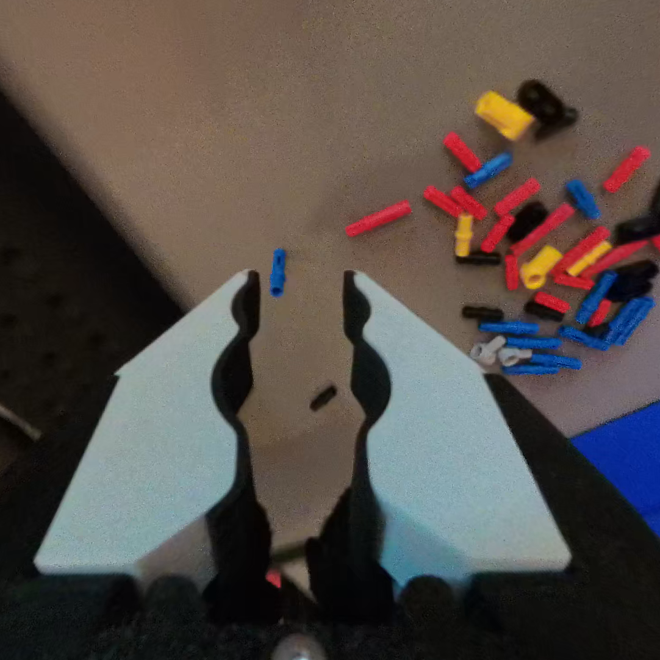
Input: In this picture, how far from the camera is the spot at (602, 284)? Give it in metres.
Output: 0.195
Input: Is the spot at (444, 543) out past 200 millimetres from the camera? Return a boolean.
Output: false
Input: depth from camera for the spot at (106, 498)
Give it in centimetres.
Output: 7.0
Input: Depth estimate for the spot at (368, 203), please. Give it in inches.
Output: 6.8
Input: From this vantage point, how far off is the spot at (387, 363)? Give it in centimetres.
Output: 9.7
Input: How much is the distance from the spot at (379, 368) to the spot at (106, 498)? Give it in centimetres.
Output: 5.4
